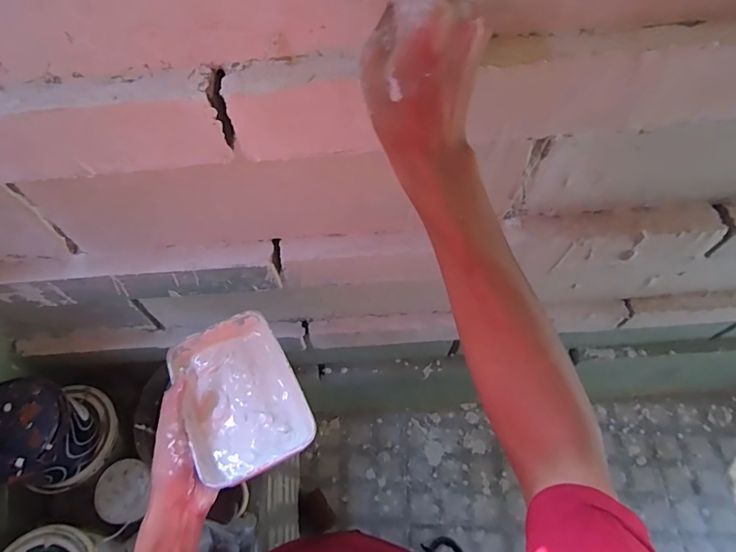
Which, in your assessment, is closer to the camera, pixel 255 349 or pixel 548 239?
pixel 255 349

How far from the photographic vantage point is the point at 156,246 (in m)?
0.598

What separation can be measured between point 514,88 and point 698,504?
163.8 centimetres

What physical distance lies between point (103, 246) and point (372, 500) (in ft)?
3.860

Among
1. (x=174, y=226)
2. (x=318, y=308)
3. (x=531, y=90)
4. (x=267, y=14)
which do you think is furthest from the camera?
(x=318, y=308)

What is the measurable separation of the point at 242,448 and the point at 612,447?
4.863ft

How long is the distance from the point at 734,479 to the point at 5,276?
77.46 inches

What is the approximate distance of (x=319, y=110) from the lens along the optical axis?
1.284 ft

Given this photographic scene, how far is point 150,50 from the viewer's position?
0.354 m

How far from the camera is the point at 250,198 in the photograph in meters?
0.590

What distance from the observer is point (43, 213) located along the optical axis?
530 mm

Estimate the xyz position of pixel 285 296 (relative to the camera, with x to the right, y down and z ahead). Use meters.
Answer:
(-0.159, 0.039, 0.832)

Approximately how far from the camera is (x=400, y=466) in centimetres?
146.5

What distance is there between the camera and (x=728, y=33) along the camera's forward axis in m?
0.372

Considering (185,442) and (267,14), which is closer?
(267,14)

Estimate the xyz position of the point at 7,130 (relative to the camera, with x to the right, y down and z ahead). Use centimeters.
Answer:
(-31.6, -12.8, 35.6)

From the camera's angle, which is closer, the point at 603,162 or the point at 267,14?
the point at 267,14

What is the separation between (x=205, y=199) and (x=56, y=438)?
0.437 m

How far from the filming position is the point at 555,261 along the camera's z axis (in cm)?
65.3

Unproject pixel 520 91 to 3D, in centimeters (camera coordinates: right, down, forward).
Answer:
(13.0, -16.0, 38.3)

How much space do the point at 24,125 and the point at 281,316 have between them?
54.8 cm

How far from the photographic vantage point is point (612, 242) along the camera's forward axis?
621 millimetres

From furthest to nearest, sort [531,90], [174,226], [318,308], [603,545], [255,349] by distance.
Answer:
[318,308], [174,226], [255,349], [531,90], [603,545]
